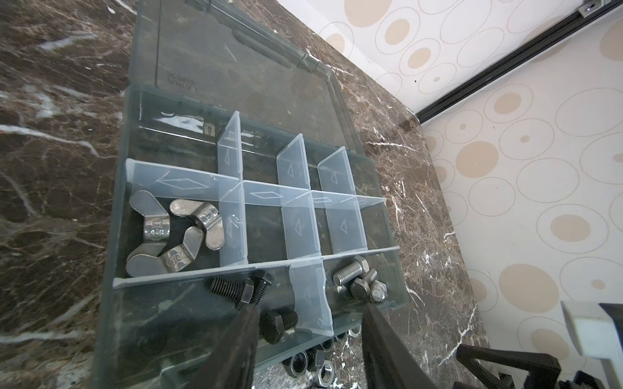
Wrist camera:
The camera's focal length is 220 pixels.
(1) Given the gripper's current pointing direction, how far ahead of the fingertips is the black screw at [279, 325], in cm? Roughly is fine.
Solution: 6 cm
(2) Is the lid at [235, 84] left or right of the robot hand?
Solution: left
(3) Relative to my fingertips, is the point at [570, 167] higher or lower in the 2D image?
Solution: higher
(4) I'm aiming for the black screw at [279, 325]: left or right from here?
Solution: left
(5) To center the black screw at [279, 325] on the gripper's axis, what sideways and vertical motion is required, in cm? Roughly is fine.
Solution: 2 cm left; 9 cm down
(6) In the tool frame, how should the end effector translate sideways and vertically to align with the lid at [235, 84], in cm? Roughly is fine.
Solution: 9 cm left; 8 cm up
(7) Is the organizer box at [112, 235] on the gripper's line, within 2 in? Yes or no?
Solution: no
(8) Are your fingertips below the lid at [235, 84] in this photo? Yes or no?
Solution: yes
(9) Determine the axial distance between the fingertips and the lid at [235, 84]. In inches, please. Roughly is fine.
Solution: 10 in
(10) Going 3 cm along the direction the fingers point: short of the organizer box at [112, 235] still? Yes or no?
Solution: yes
